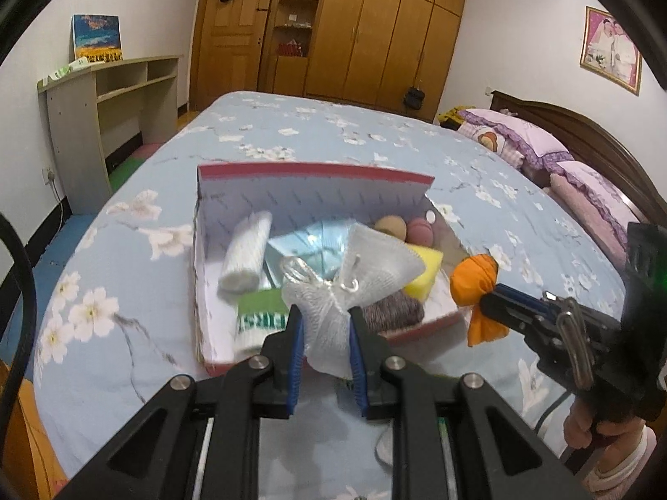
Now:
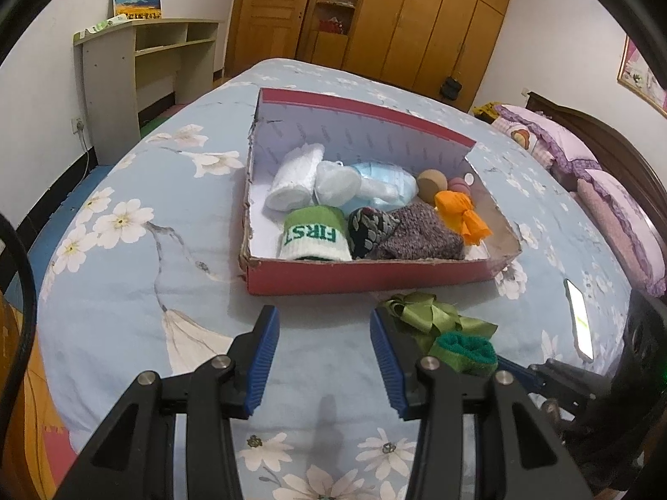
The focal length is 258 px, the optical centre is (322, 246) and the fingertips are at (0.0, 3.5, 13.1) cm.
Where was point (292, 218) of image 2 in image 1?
[243, 304]
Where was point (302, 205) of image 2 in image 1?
[253, 285]
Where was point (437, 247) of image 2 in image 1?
[391, 317]
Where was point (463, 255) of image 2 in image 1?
[420, 317]
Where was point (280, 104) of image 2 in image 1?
[220, 179]
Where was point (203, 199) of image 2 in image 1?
[162, 284]
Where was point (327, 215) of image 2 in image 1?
[275, 300]
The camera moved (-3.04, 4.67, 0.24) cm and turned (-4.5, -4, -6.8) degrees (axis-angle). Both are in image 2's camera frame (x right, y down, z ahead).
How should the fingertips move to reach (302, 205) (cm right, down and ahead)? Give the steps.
Match in image 1: (253, 285)
Lens distortion: small
With the camera's turn undone = (253, 285) rotated by (4.5, 4, 6.8) degrees = (270, 257)
Parallax in y = 257 - 205 = 52 px
Pixels from centre = 257 - 246 = 11 px
Depth = (focal length * move down - pixels from centre * move ahead) / parallax = (258 * 4.67 - 11 * 0.24) / 52 = (1204.86 - 2.64) / 52 = 1202.22 / 52 = 23.1 cm
Right of the camera = (x - centre x) * depth / focal length = (302 - 322) * 23.1 / 258 = -1.8 cm
Down from the camera = (y - centre y) * depth / focal length = (205 - 246) * 23.1 / 258 = -3.7 cm
From the fingertips = (right, down, depth) - fingertips = (-1.8, -3.7, 23.1) - (0.0, 3.5, 13.1) = (-1.8, -7.2, 10.0) cm
Would closing now pinch that exact spot? no
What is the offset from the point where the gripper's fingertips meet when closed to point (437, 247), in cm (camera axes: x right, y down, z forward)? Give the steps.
Match in image 1: (391, 317)
Lens distortion: too large to triangulate
Estimated depth: about 18.8 cm
Right of the camera: about 9.0 cm
Down from the camera: about 0.0 cm
From the fingertips = (right, down, depth) - fingertips = (9.0, 0.0, 18.8) - (0.0, 3.5, 13.1) = (9.0, -3.5, 5.7) cm
Would closing now pinch that exact spot? no
